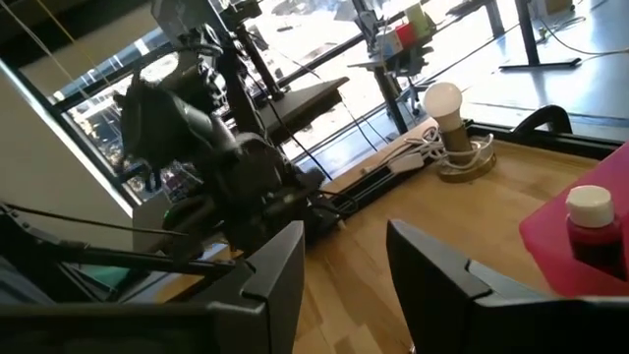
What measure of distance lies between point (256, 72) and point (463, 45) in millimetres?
3333

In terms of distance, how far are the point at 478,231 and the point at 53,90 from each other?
3.697 meters

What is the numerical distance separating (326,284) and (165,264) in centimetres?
26.3

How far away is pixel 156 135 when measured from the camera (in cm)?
27.7

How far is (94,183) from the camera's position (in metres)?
2.994

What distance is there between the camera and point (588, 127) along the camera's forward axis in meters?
1.792

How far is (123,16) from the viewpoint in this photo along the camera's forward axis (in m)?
2.804

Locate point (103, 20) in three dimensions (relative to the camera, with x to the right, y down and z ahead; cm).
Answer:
(-192.2, -138.1, 277.4)

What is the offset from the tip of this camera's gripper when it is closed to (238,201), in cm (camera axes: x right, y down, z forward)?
(-9.6, 0.7, 22.2)

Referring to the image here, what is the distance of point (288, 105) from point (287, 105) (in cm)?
1.2

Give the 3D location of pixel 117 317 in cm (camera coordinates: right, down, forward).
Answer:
(-2.2, 1.5, 3.3)

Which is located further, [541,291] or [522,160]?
[522,160]

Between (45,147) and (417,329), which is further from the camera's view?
(45,147)

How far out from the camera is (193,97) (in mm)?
342

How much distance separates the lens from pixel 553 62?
2636 mm

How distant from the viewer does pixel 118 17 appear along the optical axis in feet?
9.176

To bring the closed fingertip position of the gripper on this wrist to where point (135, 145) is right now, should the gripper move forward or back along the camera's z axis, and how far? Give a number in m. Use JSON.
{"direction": "forward", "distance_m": 0.169}

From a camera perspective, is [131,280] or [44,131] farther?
[131,280]

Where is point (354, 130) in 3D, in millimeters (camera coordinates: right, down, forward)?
(385, -532, 3667)

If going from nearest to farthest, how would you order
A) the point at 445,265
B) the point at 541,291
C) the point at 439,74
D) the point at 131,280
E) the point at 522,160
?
the point at 445,265 < the point at 541,291 < the point at 522,160 < the point at 131,280 < the point at 439,74

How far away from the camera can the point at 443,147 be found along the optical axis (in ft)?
1.759

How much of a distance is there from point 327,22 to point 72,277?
335.6 centimetres

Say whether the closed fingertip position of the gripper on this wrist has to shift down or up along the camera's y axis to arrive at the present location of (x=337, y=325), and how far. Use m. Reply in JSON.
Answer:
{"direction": "down", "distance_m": 0.163}

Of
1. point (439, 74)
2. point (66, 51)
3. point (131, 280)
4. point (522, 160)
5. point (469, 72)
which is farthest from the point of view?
point (439, 74)

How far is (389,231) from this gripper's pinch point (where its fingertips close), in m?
0.014

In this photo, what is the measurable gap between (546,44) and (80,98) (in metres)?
4.444

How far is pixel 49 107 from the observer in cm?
287.1
